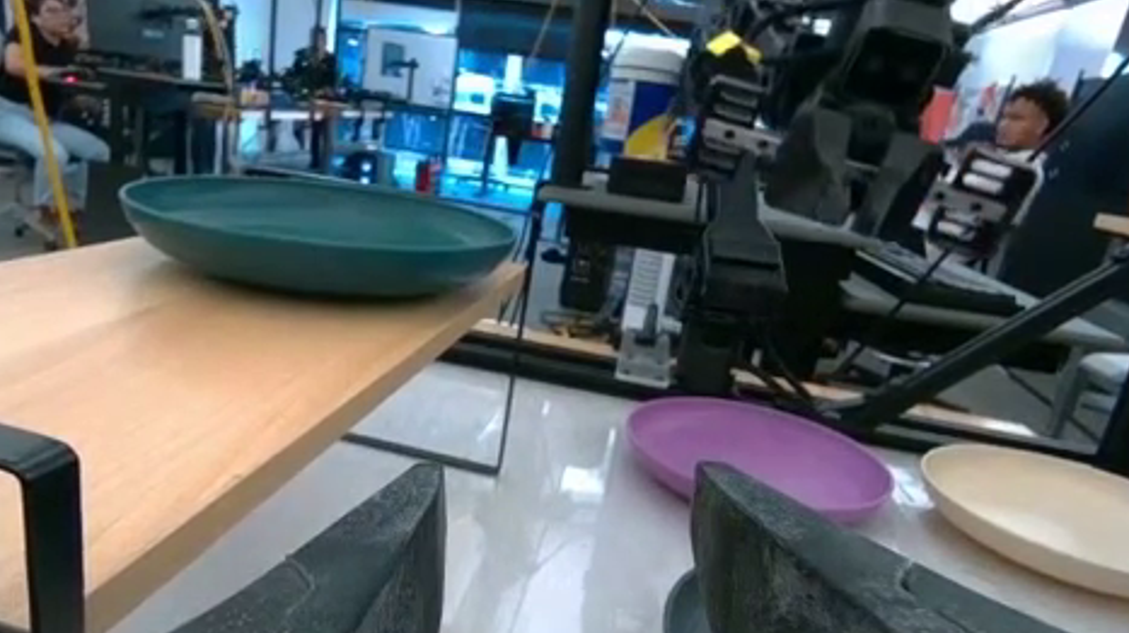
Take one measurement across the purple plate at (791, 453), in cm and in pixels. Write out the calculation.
True span ≈ 19.0 cm
Edge pixels: (629, 435), (893, 480)
Apparent span = √((893 - 629)² + (480 - 435)²) = 268 px
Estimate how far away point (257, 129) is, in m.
4.58
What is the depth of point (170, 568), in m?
0.17
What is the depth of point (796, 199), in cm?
44.3
